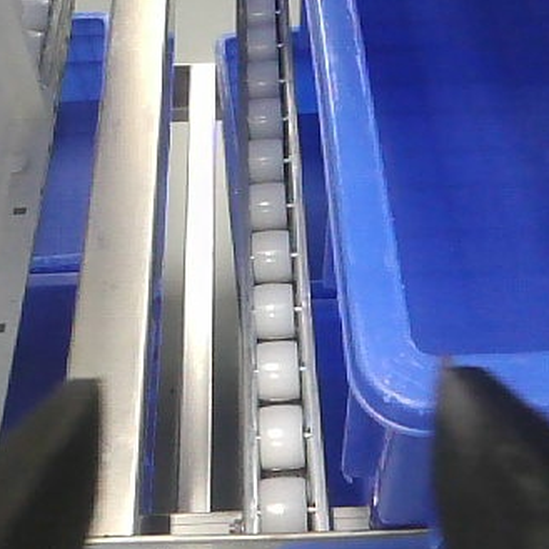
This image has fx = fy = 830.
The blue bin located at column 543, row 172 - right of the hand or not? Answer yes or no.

yes

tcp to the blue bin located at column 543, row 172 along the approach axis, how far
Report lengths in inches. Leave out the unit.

14.1

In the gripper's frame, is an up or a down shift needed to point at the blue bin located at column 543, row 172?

down

